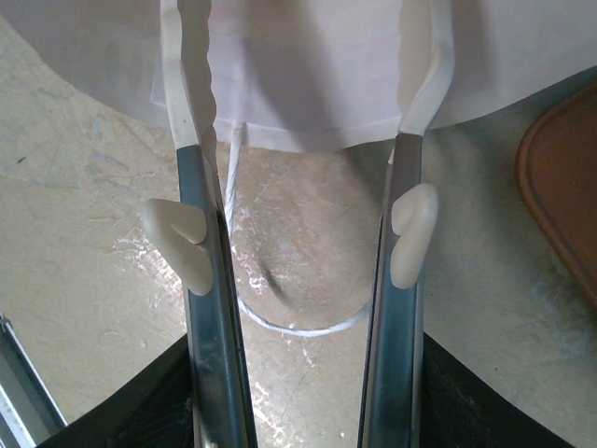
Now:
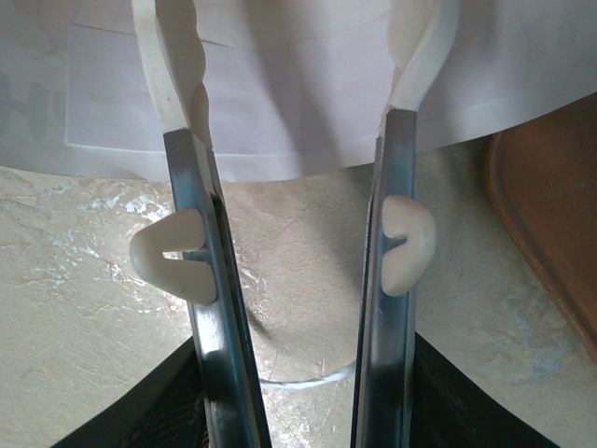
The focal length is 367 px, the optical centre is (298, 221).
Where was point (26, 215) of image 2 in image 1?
[120, 193]
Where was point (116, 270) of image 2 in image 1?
hidden
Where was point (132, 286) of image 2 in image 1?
hidden
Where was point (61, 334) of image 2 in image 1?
[137, 299]
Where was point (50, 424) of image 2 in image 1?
[120, 380]
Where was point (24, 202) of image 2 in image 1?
[120, 182]
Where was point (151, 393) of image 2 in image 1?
on the gripper
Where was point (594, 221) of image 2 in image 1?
out of view
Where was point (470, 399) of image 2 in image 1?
on the gripper
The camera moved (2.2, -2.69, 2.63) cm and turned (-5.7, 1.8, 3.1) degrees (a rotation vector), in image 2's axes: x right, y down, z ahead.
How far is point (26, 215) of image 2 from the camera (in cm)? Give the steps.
Match in image 1: (120, 193)
Lens distortion: small
Corrected for the turn = (120, 193) rotated by (5.7, -1.8, -3.1) degrees = (101, 165)
Shift in x = 101 - 26 = 75 px
Pixels from centre = 101 - 298 = -197 px
Depth = (focal length * move right - pixels from centre * move ahead) / shift = (367 * 2.2 - (-197) * 2.63) / 75 = (807.4 - (-518.11)) / 75 = 1325.51 / 75 = 17.7 cm
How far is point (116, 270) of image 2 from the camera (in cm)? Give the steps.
Match in image 1: hidden, so can't triangulate
Depth by eye ~ 17.1 cm
